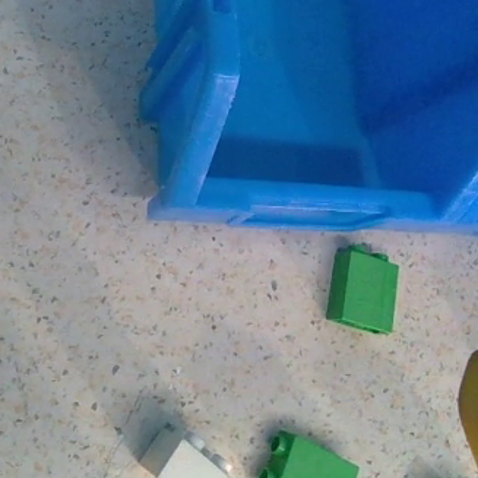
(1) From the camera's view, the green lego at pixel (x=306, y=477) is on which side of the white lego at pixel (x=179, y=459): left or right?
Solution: right
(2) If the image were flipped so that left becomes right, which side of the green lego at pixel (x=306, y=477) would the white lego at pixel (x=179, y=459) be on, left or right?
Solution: right
